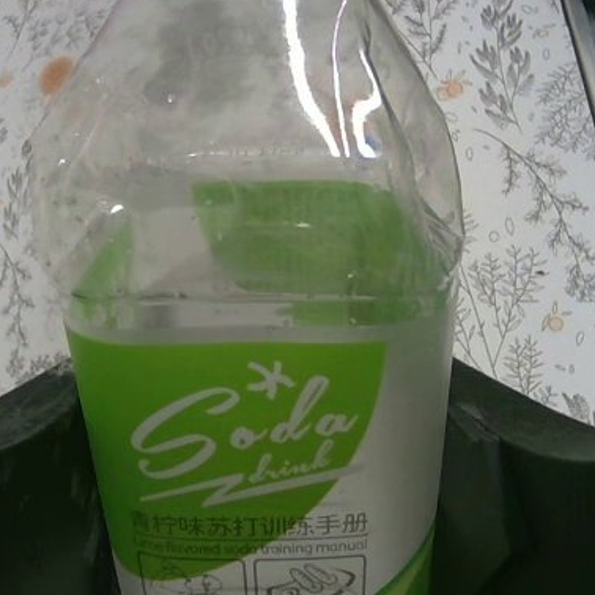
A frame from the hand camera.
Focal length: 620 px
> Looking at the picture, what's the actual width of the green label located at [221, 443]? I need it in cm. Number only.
3.6
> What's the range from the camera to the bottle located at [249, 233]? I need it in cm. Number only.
7.9
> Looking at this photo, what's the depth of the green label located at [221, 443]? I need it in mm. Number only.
79
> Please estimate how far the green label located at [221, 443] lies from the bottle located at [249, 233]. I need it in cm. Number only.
2.7
